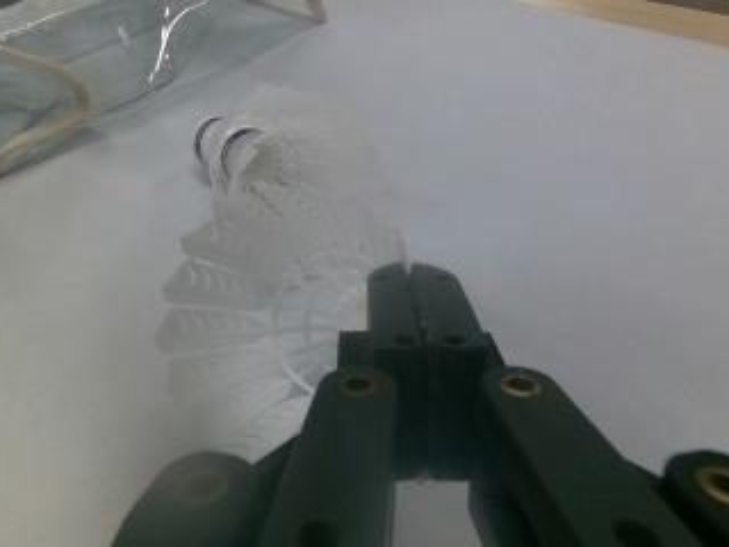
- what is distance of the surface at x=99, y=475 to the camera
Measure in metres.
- 0.150 m
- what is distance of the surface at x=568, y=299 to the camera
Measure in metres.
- 0.179 m
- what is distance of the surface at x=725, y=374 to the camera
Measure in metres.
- 0.155 m
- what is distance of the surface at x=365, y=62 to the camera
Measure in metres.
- 0.314 m
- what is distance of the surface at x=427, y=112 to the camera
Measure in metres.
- 0.269 m
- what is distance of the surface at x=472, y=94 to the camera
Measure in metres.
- 0.277 m
